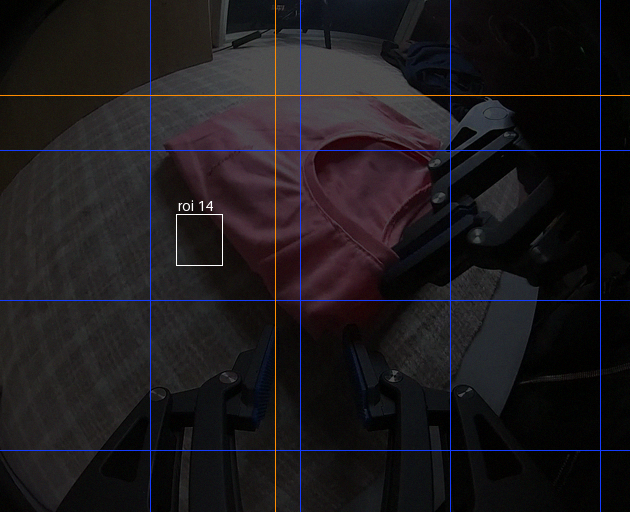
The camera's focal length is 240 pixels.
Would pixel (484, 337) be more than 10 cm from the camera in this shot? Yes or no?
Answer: yes
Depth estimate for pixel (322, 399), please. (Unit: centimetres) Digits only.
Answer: 14.0
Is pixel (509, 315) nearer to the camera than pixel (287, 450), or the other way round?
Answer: pixel (287, 450)
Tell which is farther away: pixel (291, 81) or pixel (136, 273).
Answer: pixel (291, 81)
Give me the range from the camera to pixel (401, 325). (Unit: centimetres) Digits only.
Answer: 16.8
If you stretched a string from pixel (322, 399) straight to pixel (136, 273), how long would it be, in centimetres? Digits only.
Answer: 16.4
